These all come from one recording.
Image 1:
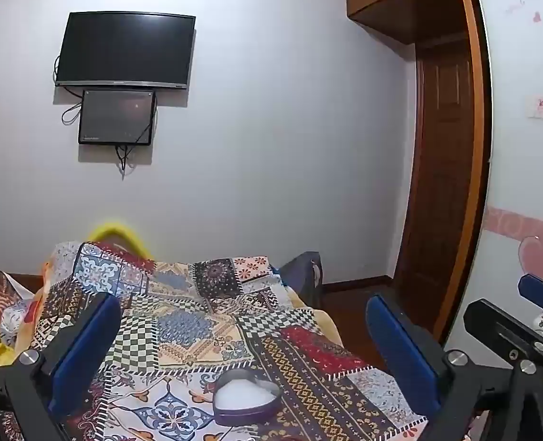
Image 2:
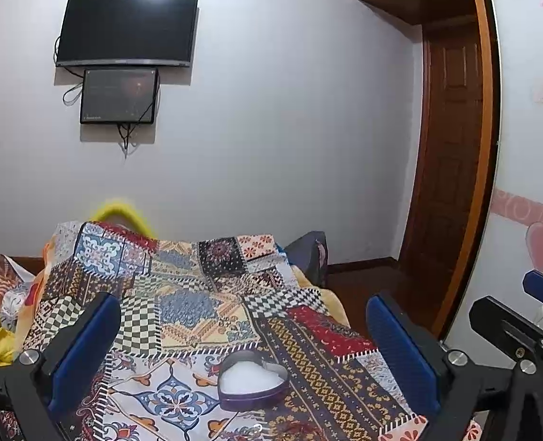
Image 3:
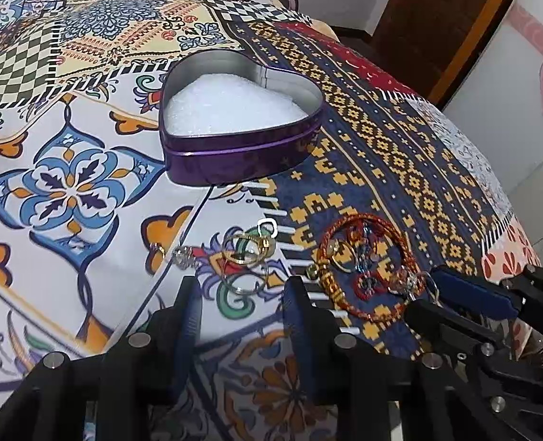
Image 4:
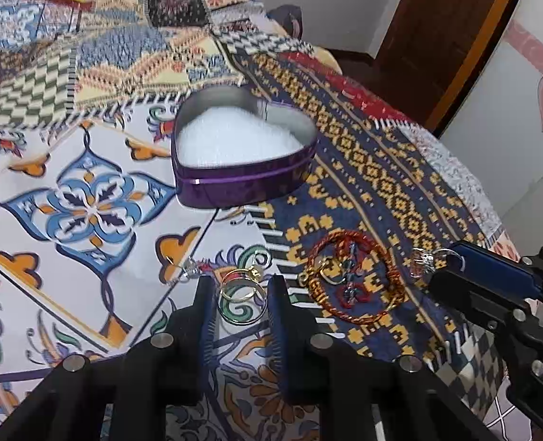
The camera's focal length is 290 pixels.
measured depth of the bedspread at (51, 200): 6 inches
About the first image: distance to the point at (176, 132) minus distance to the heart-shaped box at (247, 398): 44 inches
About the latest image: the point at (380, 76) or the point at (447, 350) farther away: the point at (380, 76)
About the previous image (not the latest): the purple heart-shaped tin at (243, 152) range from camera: 6 inches
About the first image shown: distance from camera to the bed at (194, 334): 21 inches
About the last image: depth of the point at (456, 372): 5 inches
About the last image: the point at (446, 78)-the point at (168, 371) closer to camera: the point at (168, 371)
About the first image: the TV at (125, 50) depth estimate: 47 inches
